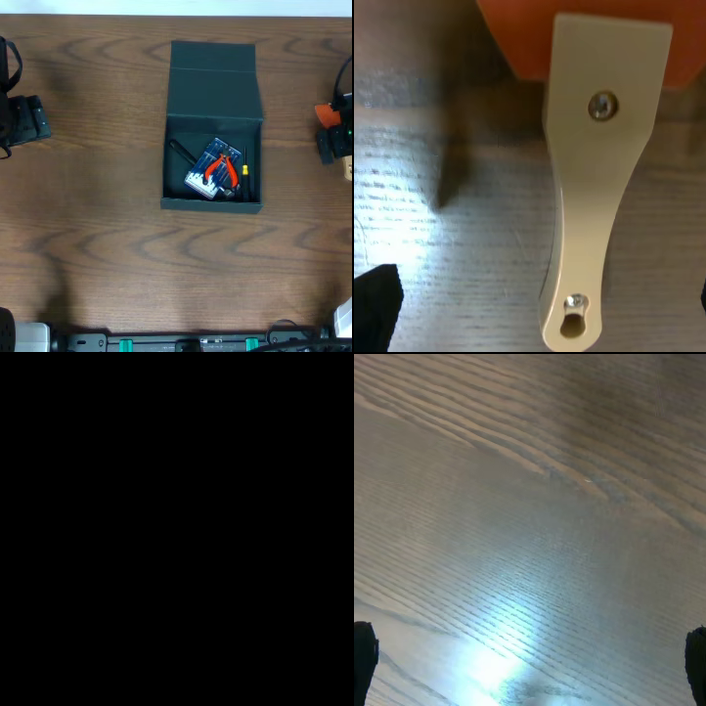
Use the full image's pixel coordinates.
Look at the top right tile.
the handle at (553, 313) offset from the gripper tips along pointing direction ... 0.02 metres
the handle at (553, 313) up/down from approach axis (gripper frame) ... Down 0.03 metres
